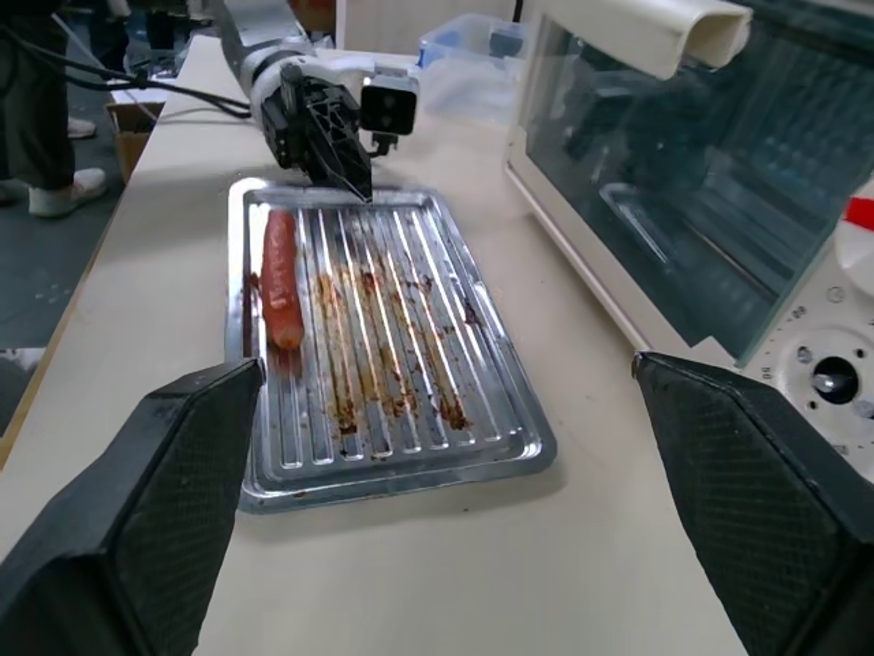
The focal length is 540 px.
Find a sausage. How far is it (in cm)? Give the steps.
Location: (280, 301)
Edge pixels: (261, 281), (295, 278)
Apparent size = sqrt((295 - 261)^2 + (281 - 278)^2) = 34 px
True size ≈ 1.9 cm
Distance = focal length * true size / apparent size = 540 * 1.9 / 34 = 30.2 cm
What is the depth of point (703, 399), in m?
0.079
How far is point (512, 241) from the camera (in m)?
0.413
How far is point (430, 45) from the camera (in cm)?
57.8
